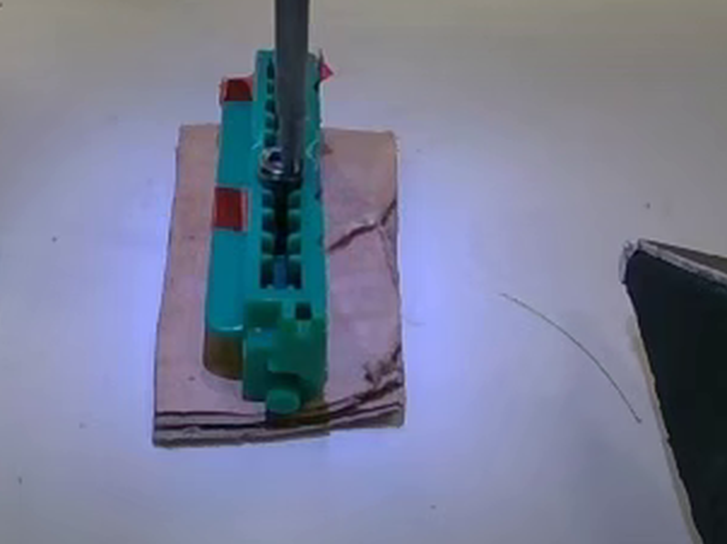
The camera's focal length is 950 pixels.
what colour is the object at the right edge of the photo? it's a very dark, nearly black colour with a paler edge.
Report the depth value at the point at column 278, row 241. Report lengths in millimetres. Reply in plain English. The range from the camera to the point at column 278, row 241 is 105 millimeters.
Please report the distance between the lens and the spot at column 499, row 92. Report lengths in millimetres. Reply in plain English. The range from the camera to the spot at column 499, row 92 is 147 millimeters.
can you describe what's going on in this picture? a long green plastic piece with slots along its top sits on a worn, creased slab on a pale surface, with a metal rod reaching down to it from above. there's a dark object with a pale edge on the right, and a thin curved strand lying near it.
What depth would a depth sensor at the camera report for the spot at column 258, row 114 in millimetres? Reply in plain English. The distance between the camera and the spot at column 258, row 114 comes out to 112 millimeters.
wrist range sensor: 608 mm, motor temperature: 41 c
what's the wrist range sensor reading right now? the wrist range sensor reads 608 mm.
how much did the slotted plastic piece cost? i can't tell its price from a photo.
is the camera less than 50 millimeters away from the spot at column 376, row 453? no
